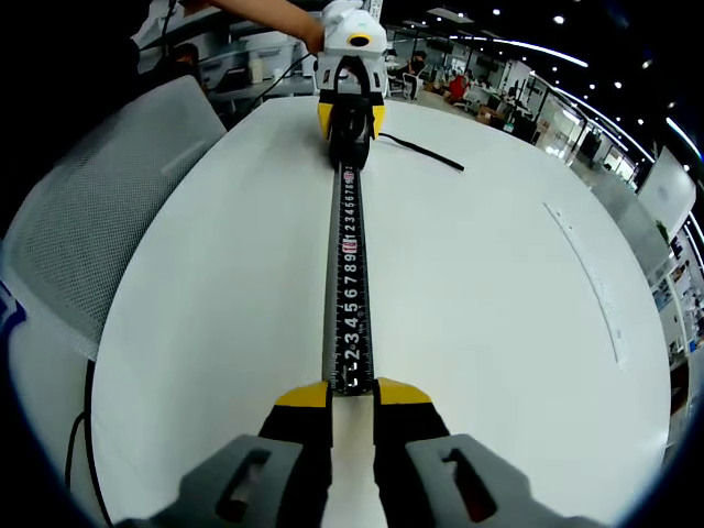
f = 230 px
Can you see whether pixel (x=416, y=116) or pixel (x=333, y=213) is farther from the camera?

pixel (x=416, y=116)

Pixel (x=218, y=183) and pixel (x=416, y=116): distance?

466 mm

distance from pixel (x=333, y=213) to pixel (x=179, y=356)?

174 mm

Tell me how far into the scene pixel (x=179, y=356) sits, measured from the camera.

120 mm

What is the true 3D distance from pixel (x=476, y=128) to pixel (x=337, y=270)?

639 mm

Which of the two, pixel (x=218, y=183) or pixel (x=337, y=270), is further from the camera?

pixel (x=218, y=183)

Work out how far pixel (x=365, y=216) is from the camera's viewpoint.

214 mm

